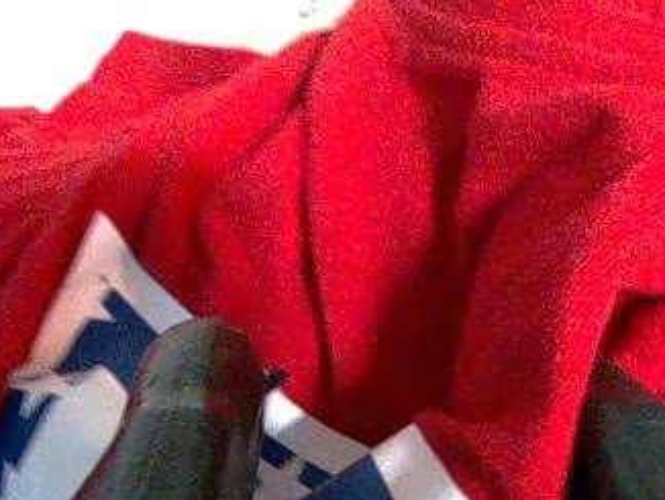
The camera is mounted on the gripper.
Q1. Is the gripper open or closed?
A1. The gripper is open.

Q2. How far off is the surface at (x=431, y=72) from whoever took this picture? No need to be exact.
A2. Roughly 123 millimetres.

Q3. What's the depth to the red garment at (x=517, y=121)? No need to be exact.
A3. Around 105 millimetres.

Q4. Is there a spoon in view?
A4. No, there is no spoon in view.

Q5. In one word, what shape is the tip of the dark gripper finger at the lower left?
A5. Rounded

